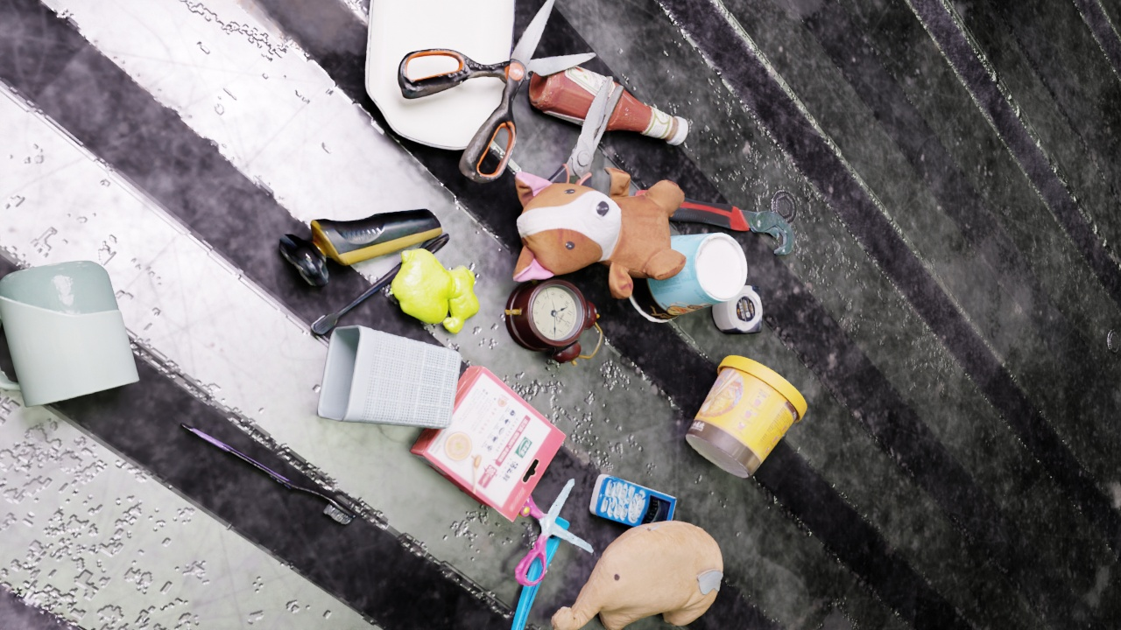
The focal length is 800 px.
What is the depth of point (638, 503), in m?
0.95
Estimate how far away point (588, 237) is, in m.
0.81
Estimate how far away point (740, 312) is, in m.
1.04
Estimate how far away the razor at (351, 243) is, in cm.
80.6
